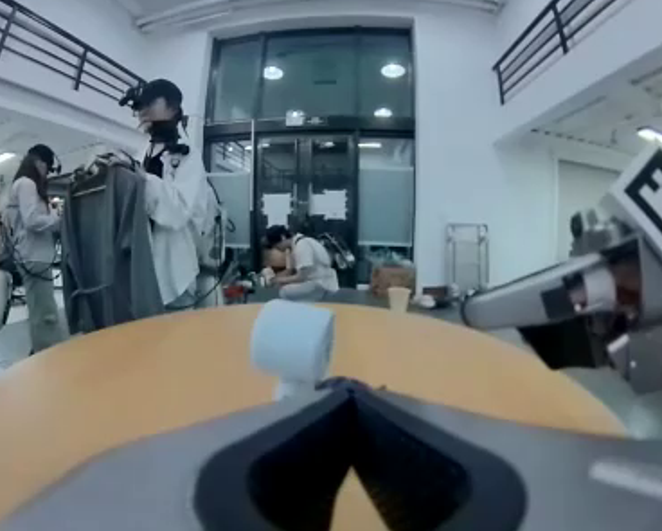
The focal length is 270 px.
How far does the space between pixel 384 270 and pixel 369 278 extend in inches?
15.59

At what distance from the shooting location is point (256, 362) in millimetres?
198

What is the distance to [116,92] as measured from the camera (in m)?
2.958

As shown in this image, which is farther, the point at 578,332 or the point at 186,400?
the point at 186,400

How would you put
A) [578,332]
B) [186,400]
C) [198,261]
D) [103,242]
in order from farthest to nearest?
[198,261] > [103,242] > [186,400] > [578,332]

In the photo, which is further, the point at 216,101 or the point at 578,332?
the point at 216,101

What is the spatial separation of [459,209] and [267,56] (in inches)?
147.98

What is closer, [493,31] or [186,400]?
[186,400]

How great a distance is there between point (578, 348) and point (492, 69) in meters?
4.639

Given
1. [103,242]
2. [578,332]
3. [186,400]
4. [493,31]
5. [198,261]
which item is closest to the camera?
[578,332]

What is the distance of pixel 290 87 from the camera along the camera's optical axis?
142.17 inches

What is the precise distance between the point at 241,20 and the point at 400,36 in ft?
8.081

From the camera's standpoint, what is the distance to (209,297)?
1.166 m

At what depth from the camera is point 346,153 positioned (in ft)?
12.063

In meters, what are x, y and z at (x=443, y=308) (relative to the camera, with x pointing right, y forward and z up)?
(1.332, 3.053, -0.519)

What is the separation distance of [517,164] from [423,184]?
1.472m

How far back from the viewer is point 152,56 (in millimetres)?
3362

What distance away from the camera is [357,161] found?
145.15 inches

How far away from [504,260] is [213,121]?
485.5cm

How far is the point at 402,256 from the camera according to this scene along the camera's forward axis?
3.745m

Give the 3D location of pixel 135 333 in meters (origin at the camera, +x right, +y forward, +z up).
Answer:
(-0.431, 0.521, -0.153)

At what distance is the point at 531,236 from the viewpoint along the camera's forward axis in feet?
11.073

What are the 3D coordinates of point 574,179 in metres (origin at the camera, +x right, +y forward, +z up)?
(3.767, 3.202, 1.319)
